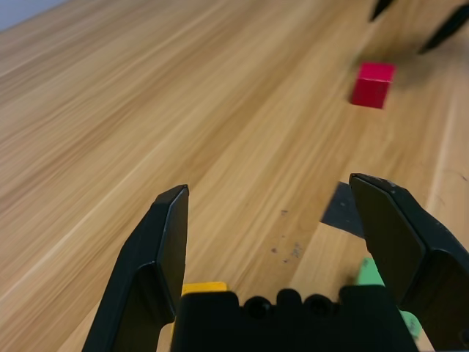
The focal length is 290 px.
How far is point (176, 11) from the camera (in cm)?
61.8
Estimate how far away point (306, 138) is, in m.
0.350
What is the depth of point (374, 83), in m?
0.345
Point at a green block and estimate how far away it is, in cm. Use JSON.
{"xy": [368, 276], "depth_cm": 19.9}
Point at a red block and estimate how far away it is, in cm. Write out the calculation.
Pixel: (375, 76)
Edge pixels: (366, 105), (379, 64)
Size in the image = √((379 - 366)² + (105 - 64)²) = 43 px
True size ≈ 5.2 cm
Depth = focal length × true size / size in the image = 290 × 5.2 / 43 = 35.1 cm
